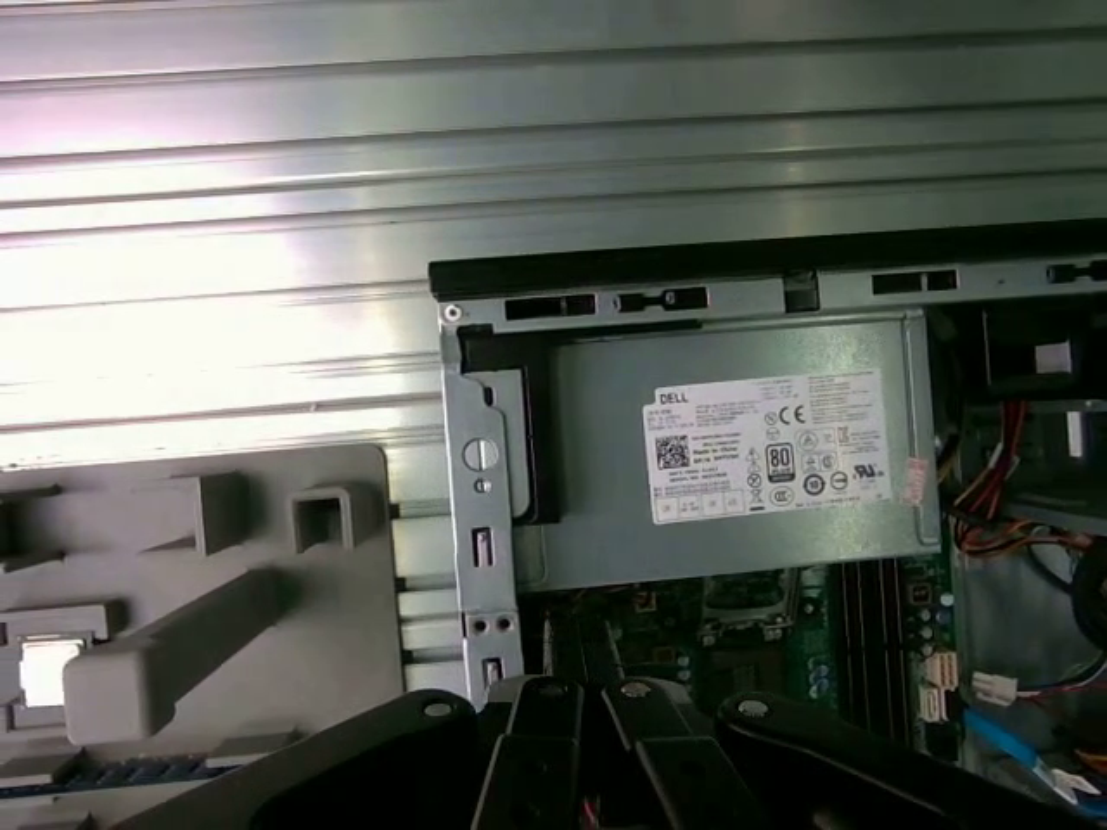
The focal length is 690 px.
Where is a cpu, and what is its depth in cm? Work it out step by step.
Position in the image: (47, 670)
Edge pixels: (52, 705), (55, 638)
Apparent size = √((55 − 52)² + (705 − 638)²) = 67 px
Real size ≈ 3.4 cm
Depth = focal length × real size ÷ apparent size = 690 × 3.4 ÷ 67 = 35.0 cm
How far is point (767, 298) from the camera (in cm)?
20.6
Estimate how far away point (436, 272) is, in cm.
19.6
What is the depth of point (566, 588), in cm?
21.5
